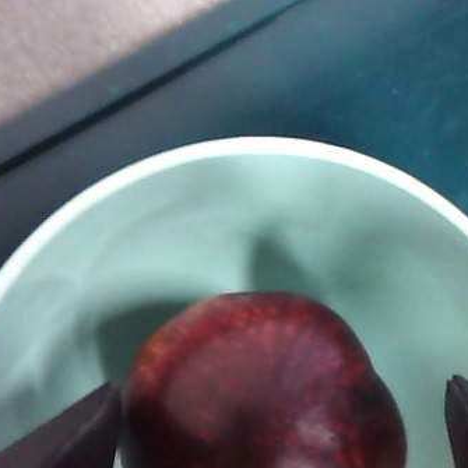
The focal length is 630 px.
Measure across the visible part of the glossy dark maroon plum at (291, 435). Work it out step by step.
Real span ≈ 5.5 cm
Endpoints: (123, 435), (405, 435)
Apparent span = 405 - 123 = 282 px
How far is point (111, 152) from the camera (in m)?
0.18
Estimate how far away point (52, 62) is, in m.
0.18
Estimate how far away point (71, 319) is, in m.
0.14
